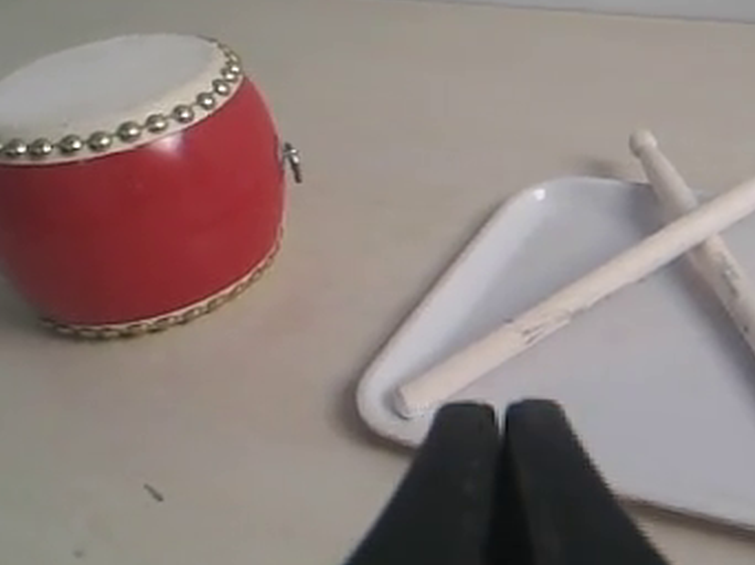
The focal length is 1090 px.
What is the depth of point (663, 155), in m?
0.53
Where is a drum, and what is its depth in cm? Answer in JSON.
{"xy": [129, 162], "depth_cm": 44.2}
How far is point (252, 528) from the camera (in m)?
0.39
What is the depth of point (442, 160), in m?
0.61
